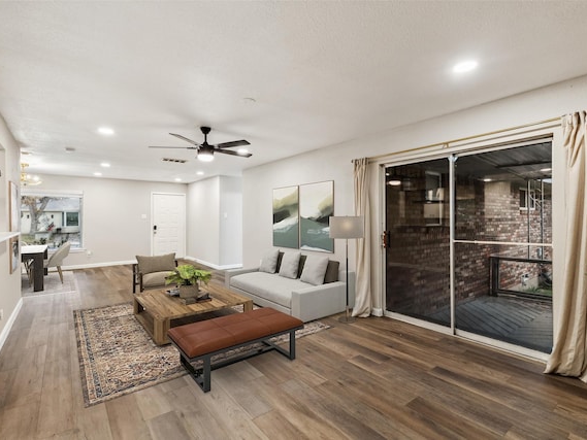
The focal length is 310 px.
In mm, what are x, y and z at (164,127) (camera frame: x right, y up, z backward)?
(-1681, 1209, -4009)

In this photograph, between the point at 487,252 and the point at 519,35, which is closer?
the point at 519,35

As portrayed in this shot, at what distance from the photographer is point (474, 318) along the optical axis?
3.57 metres

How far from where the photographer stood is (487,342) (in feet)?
11.1

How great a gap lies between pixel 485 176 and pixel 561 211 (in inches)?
32.3

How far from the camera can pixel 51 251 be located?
7851mm

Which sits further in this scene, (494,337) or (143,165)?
(143,165)

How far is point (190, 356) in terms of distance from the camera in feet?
7.98

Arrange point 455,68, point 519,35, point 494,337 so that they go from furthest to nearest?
point 494,337 > point 455,68 > point 519,35

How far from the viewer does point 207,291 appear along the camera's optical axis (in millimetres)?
4279

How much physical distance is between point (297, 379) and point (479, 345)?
6.91ft

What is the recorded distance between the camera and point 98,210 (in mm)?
8591

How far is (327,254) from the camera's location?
511 cm

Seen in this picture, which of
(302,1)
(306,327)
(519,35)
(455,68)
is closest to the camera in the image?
(302,1)

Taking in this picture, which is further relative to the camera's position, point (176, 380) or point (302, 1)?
point (176, 380)

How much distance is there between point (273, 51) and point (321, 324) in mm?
3242

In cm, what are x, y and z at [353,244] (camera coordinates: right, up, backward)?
(91, -38, -468)

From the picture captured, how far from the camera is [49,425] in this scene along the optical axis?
6.89 feet

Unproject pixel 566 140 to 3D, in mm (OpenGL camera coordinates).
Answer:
(2395, 696, -2704)

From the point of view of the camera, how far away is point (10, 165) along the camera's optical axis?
4246 millimetres

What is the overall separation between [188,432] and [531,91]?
4096mm

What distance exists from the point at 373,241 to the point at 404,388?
2177 millimetres

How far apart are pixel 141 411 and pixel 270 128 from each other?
131 inches
